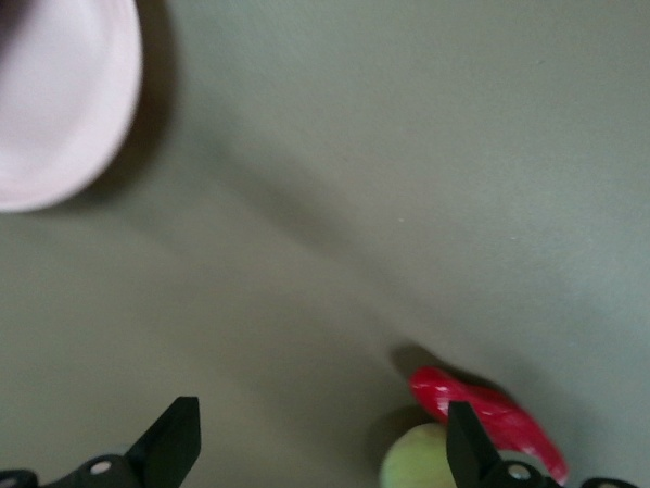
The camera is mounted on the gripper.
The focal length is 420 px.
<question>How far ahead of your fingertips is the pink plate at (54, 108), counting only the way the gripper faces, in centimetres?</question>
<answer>Approximately 9.8 centimetres</answer>
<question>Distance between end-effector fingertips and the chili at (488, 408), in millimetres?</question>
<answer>Approximately 153 millimetres</answer>
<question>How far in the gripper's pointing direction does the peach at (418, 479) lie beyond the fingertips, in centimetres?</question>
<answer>Approximately 10.2 centimetres</answer>
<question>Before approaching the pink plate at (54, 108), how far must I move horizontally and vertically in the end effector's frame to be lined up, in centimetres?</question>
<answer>Left by 16.6 centimetres; up by 14.8 centimetres</answer>
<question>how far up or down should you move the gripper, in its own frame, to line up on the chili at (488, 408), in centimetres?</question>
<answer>Down by 4.1 centimetres</answer>
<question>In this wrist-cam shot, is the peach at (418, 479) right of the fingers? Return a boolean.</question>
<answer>True</answer>
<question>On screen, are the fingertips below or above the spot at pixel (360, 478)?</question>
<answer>Above</answer>
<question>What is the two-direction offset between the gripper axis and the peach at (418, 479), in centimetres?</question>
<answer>Right by 5.4 centimetres; down by 8.7 centimetres</answer>
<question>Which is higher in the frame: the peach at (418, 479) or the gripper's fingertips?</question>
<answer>The gripper's fingertips</answer>
